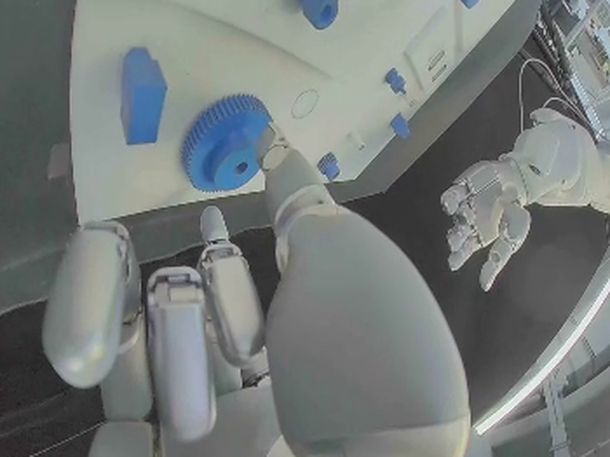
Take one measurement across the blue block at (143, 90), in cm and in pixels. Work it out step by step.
Actual size ≈ 2.9 cm
Opposite edges: (141, 144), (145, 50)
Size in pixels = sqrt((145 - 141)^2 + (144 - 50)^2) = 94 px
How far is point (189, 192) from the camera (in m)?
0.16
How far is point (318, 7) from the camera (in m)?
0.07
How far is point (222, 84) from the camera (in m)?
0.11
